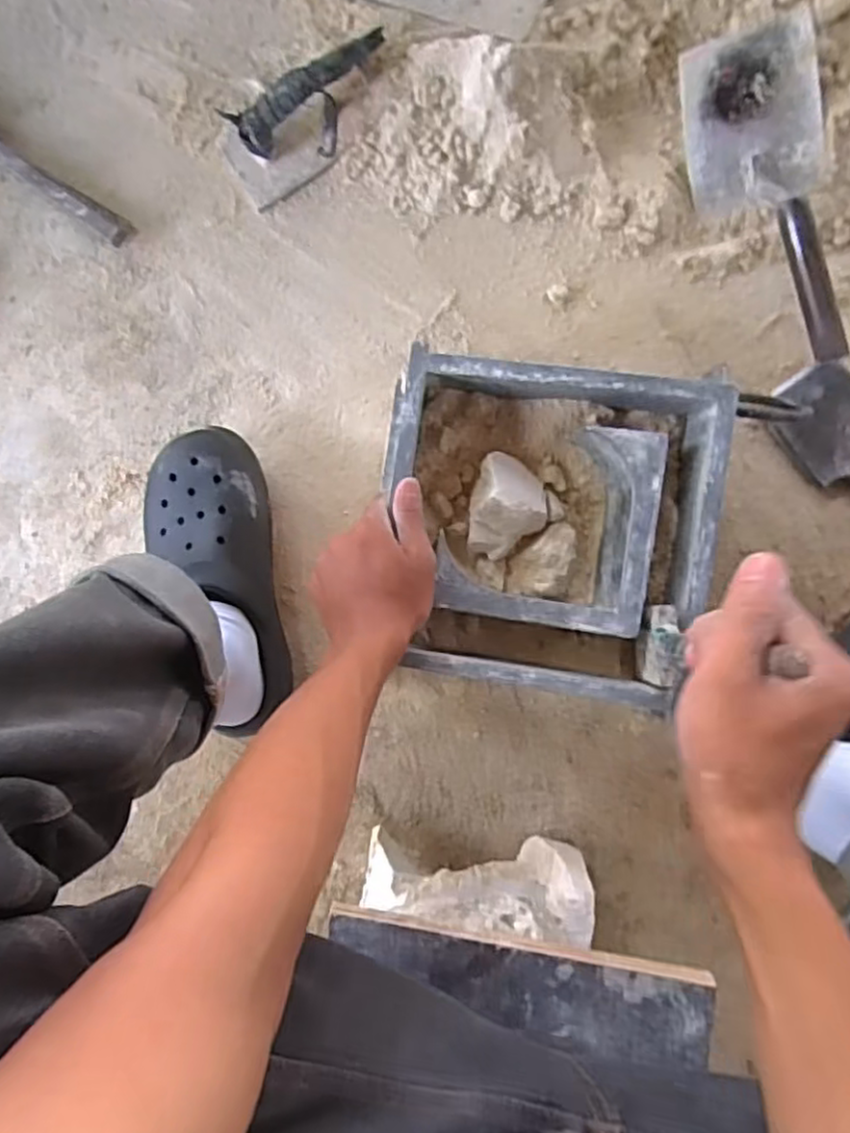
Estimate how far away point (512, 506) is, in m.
0.51
